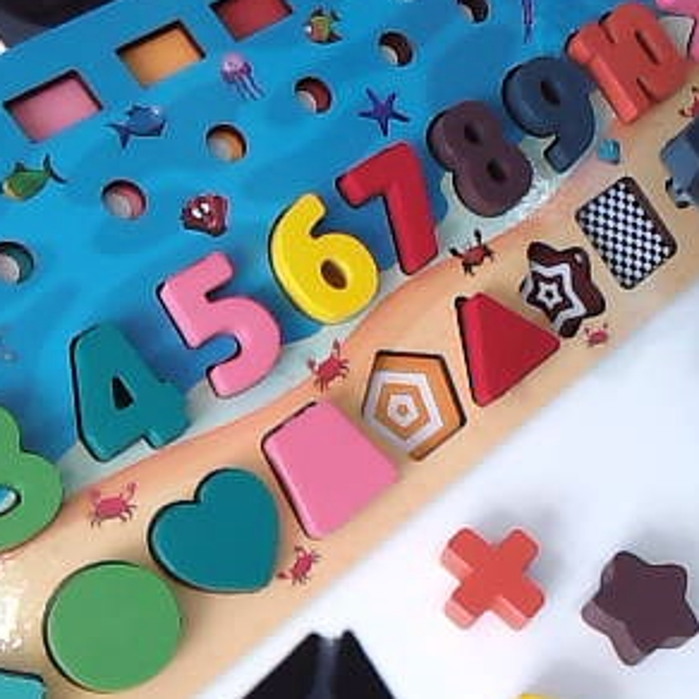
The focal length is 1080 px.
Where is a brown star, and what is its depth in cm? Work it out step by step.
Pixel: (637, 609)
Opposite edges: (607, 565), (679, 642)
Size in the image = √((679 − 607)² + (642 − 565)²) = 105 px
Actual size ≈ 3.1 cm
Depth = focal length × actual size / size in the image = 1080 × 3.1 / 105 = 31.9 cm
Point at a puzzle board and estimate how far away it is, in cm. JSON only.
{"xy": [3, 266], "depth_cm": 30.1}
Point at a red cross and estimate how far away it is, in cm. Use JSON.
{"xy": [494, 573], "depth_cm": 32.4}
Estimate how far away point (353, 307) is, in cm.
33.1
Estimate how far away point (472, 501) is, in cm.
34.3
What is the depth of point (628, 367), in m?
0.377
